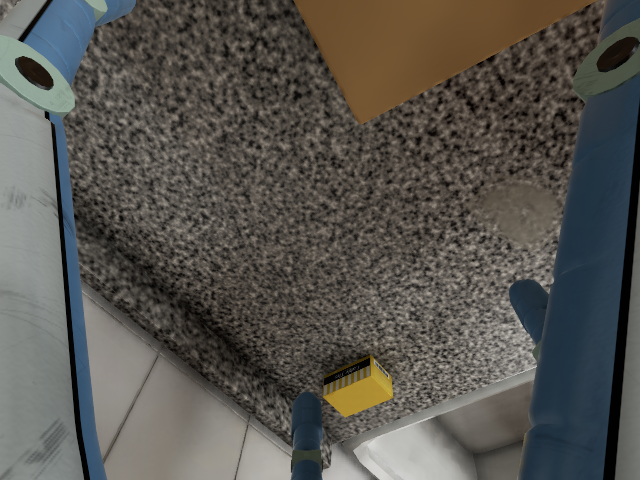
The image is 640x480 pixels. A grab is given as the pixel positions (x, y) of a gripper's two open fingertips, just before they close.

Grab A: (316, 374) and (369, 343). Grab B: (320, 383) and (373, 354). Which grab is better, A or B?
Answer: B

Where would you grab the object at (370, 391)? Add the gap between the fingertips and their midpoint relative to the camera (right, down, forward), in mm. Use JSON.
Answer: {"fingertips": [[322, 385], [371, 354]], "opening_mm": 90, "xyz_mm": [34, 168, 556]}

